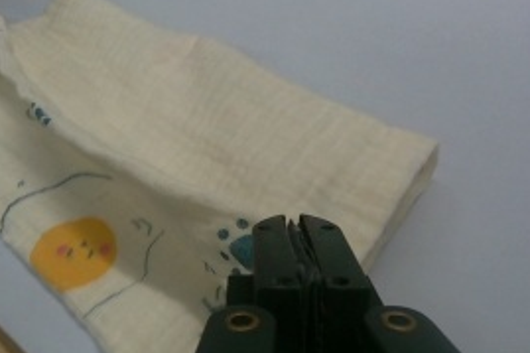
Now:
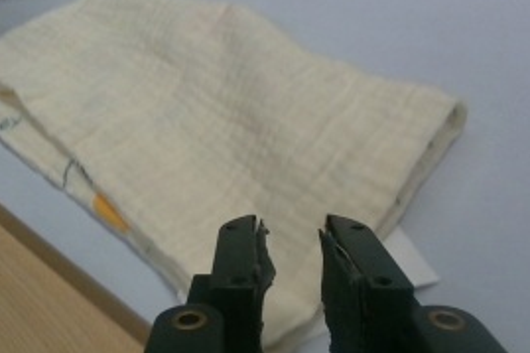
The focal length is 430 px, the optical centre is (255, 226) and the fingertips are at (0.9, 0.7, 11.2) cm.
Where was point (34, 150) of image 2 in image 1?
out of view
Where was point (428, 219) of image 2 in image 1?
[400, 272]
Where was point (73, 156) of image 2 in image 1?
[14, 197]
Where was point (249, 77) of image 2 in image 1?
[217, 109]
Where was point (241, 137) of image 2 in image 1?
[208, 168]
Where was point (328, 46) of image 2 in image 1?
[303, 74]
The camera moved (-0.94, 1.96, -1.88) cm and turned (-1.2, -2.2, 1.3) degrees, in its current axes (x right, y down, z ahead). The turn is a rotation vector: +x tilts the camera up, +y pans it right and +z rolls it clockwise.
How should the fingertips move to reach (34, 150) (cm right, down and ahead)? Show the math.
Match in image 1: out of view, so can't triangulate
Estimated depth ≈ 22.9 cm
Right of the camera = (x - centre x) × depth / focal length = (34 - 255) × 22.9 / 430 = -11.8 cm
Down from the camera = (y - centre y) × depth / focal length = (150 - 226) × 22.9 / 430 = -4.0 cm
From the fingertips = (right, down, depth) - fingertips = (-11.8, -4.0, 22.9) - (0.9, 0.7, 11.2) = (-12.7, -4.7, 11.7) cm
Between the fingers? no
